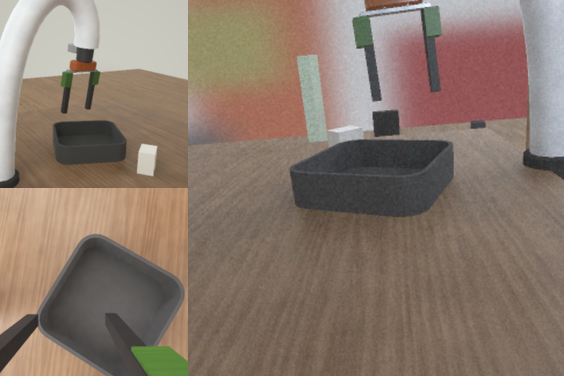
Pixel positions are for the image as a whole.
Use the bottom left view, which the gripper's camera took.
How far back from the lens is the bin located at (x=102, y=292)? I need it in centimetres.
29.8 cm

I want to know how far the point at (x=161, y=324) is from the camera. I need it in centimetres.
25.8 cm

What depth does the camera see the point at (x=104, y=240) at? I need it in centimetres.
25.9 cm

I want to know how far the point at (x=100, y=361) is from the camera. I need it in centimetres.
25.8 cm

